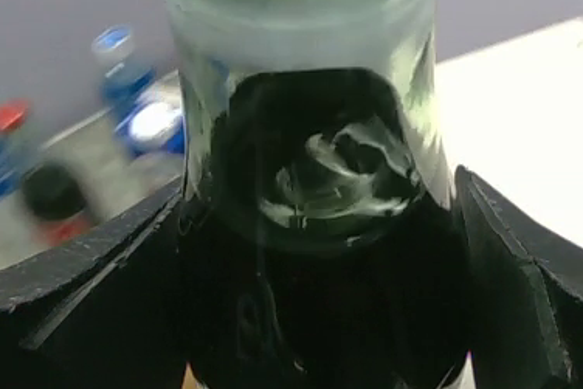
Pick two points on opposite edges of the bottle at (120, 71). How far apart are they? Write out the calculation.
Real size ≈ 5.3 cm
Endpoints: (101, 82), (142, 59)
Size in pixels = √((142 - 101)² + (82 - 59)²) = 47 px
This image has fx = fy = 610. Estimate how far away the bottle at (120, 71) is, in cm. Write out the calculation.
Distance from the camera = focal length × real size / size in pixels = 610 × 5.3 / 47 = 68.8 cm
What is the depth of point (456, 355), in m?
0.118
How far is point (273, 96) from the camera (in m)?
0.086
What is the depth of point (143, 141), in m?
0.533
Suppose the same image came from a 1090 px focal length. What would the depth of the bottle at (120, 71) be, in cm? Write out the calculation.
Distance from the camera = focal length × real size / size in pixels = 1090 × 5.3 / 47 = 122.9 cm
